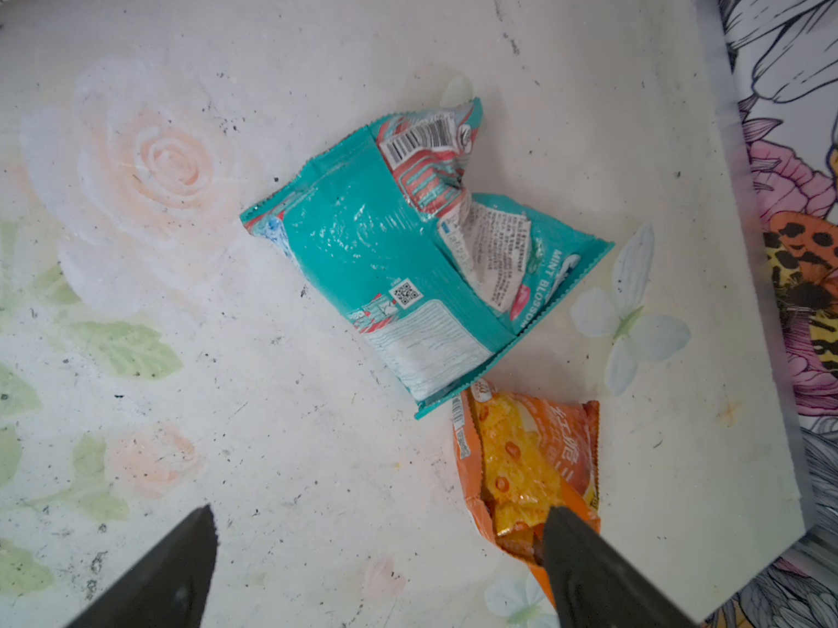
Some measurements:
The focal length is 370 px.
Q1. What is the remaining forward travel for the fingers to reach the orange packet at (528, 441) in millimetres? Reply in plain English.
A1. The forward offset of the orange packet at (528, 441) from the gripper's fingertips along the approach axis is 85 millimeters.

Q2. What is the remaining forward travel for the fingers to reach the teal packet at (443, 267) in millimetres? Reply in plain English.
A2. The forward offset of the teal packet at (443, 267) from the gripper's fingertips along the approach axis is 94 millimeters.

Q3. Say whether the arm needs to shift left or right to align with the teal packet at (443, 267). Reply in plain English.
A3. The side of the gripper that the teal packet at (443, 267) is on is the right.

Q4. Work out how far left or right the orange packet at (528, 441) is from the claw. Use millimetres. Reply in plain English.
A4. With respect to the gripper tips, the lateral displacement of the orange packet at (528, 441) is 80 millimeters right.

Q5. which way in the cam pic up or down so the jaws face the teal packet at (443, 267)
Reply in plain English.
A5. To aim directly at the teal packet at (443, 267), the end effector must shift, in its own camera frame, up.

